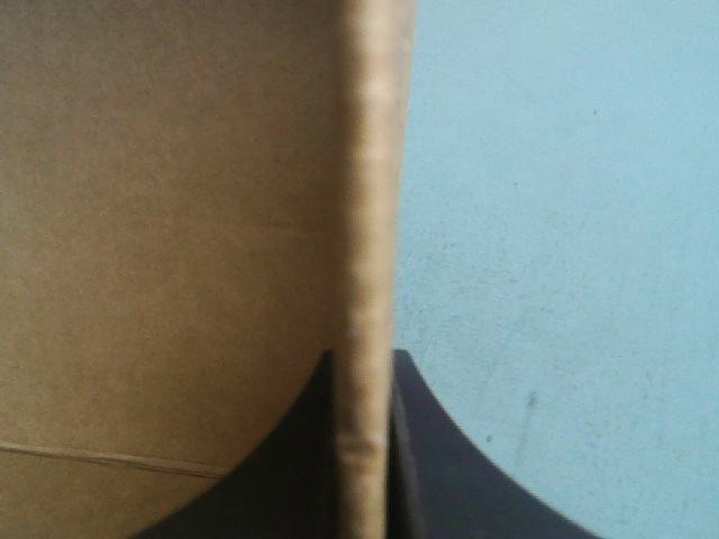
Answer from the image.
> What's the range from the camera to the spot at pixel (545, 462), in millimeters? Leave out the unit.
347
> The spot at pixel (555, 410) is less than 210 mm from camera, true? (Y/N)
N
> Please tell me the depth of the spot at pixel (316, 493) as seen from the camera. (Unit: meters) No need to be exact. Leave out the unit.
0.07
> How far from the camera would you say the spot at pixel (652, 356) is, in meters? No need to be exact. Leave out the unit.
0.37
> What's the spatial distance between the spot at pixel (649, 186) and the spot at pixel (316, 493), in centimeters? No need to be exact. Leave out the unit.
41
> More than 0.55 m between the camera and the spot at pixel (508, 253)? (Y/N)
N
